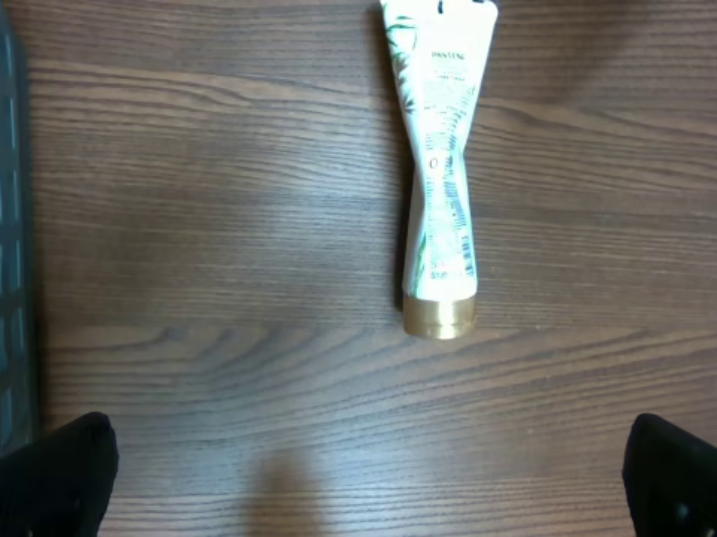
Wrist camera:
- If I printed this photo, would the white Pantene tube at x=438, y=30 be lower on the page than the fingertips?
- No.
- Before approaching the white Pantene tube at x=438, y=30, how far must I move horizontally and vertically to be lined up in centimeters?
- Right: 4.5 centimeters and up: 7.4 centimeters.
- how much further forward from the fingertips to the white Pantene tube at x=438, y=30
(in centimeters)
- Around 24.5 centimeters.
